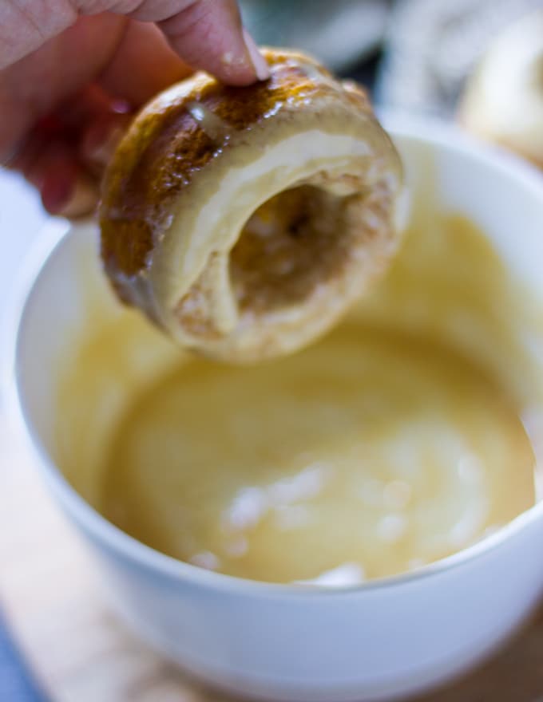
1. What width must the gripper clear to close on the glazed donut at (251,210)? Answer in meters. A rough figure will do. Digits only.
0.07
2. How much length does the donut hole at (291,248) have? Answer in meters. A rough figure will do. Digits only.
0.04
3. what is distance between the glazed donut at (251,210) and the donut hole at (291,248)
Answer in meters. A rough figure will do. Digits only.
0.05
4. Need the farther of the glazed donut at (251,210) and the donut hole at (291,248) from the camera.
donut hole
